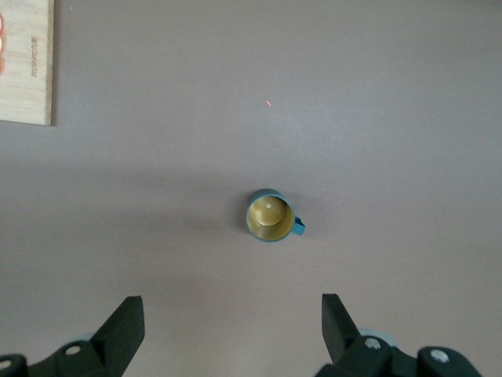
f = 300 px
To grasp the cup @ column 271, row 217, the jaws have to slide right.
The estimated depth of the cup @ column 271, row 217 from the camera is 58.5 cm.
